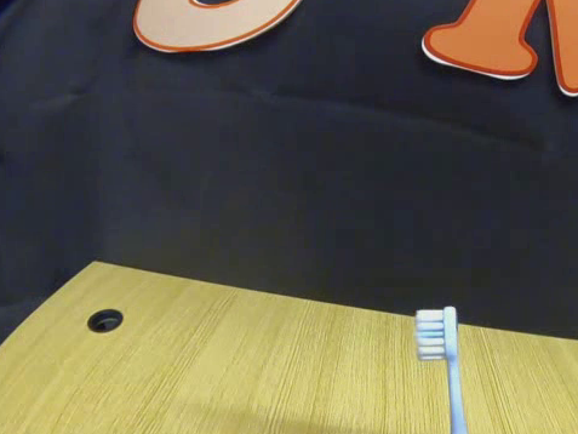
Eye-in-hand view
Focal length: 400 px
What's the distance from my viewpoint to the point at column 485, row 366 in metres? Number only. 0.416
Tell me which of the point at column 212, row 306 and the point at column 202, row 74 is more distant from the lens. point at column 212, row 306
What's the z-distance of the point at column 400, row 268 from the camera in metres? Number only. 0.495
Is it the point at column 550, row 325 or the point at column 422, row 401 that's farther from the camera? point at column 550, row 325
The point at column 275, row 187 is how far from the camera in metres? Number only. 0.487
